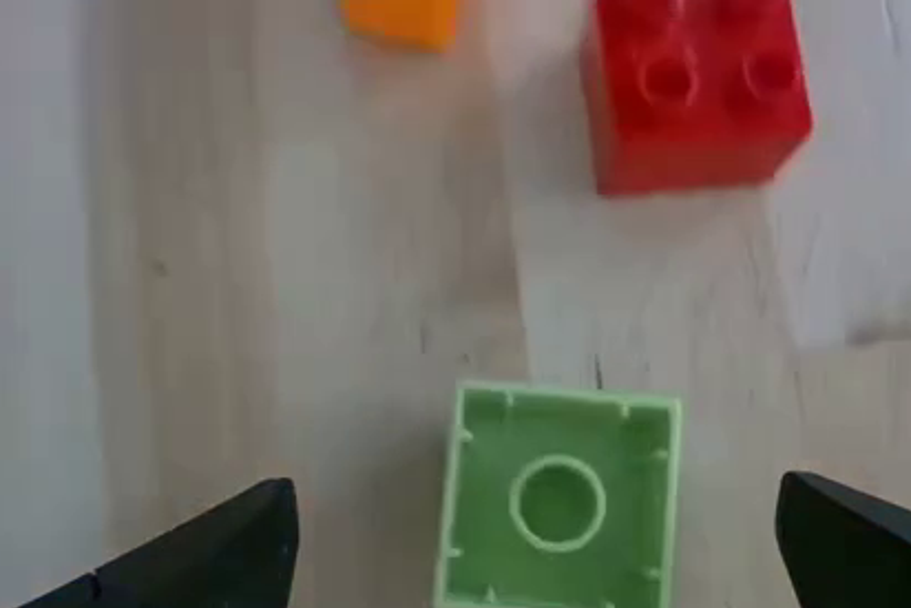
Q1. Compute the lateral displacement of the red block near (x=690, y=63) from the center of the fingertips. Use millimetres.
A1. 22 mm to the right, more or less.

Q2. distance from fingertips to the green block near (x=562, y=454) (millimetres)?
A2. It's 11 mm.

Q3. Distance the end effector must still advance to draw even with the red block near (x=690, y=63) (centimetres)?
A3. Approximately 3.0 cm.

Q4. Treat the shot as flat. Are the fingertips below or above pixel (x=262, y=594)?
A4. The fingertips appear above pixel (x=262, y=594) in the shot.

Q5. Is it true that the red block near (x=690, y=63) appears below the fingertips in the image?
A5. No.

